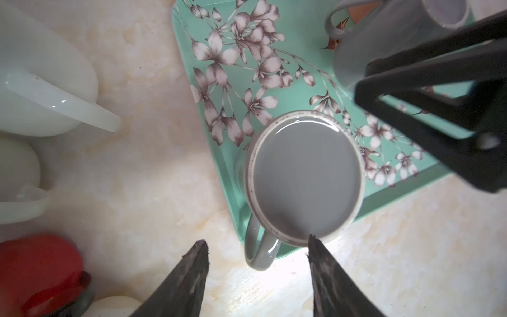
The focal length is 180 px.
1. Check whether the white mug at (48, 77) lies right of the TCP.
(a) No
(b) Yes
a
2. sideways and vertical correction to aim the gripper at the tray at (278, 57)?
(a) right: 3.0 cm, up: 8.6 cm
(b) left: 3.0 cm, up: 8.6 cm
(c) left: 3.0 cm, down: 8.6 cm
(d) right: 3.0 cm, down: 8.6 cm
a
3. How far past the fingertips, in the pointing direction, is the white mug at (48, 77)?
(a) 7.7 cm
(b) 3.7 cm
a
